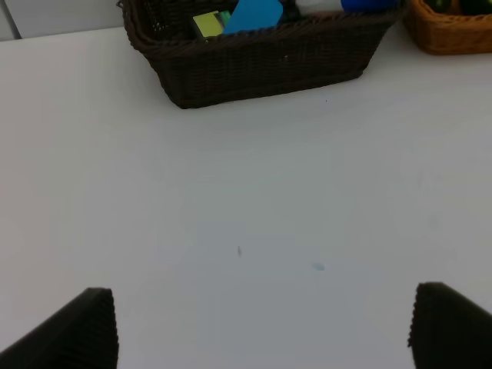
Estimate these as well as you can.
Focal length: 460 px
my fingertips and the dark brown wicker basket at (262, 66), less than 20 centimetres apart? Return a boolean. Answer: false
